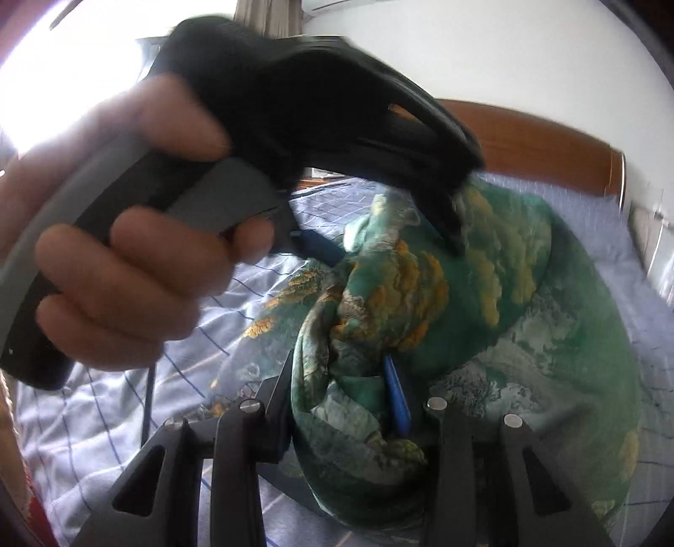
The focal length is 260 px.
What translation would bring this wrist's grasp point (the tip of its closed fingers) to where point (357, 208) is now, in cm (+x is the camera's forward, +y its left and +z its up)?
(53.4, -4.5, 24.9)

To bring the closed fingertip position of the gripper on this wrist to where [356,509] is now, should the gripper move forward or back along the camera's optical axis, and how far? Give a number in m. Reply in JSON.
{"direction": "back", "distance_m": 0.064}

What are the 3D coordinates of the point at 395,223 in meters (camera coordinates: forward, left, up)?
(0.128, -0.028, 0.034)

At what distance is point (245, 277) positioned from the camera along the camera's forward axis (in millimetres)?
339

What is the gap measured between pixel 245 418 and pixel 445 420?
59mm

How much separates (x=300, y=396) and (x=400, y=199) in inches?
4.43

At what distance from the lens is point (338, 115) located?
6.9cm

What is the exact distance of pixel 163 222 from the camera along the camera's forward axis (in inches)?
2.34

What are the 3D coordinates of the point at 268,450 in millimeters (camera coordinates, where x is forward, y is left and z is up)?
(62, 20, -46)

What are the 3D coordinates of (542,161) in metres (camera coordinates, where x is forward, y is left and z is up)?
(1.044, -1.192, 0.750)

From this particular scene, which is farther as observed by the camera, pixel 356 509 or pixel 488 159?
pixel 488 159

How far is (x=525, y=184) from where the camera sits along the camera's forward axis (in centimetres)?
106.5

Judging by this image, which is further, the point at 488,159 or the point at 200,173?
the point at 488,159

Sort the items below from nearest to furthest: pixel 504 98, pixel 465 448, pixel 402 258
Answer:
pixel 465 448, pixel 402 258, pixel 504 98

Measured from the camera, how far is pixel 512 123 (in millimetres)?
1065

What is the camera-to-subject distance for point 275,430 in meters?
0.07

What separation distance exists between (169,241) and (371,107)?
0.241 feet

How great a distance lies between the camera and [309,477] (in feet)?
0.23

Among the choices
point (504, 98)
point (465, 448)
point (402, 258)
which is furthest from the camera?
point (504, 98)

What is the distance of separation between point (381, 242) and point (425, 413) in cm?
8.0

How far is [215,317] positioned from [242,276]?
0.307ft

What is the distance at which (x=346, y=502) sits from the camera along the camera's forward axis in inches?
2.57

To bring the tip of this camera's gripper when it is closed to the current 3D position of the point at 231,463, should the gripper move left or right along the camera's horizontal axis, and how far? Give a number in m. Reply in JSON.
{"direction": "left", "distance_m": 0.028}

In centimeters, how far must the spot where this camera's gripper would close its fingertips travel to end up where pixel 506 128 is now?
172.0

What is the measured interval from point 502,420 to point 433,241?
95mm

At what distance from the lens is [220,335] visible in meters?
0.24

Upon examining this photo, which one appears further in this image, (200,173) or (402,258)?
(402,258)
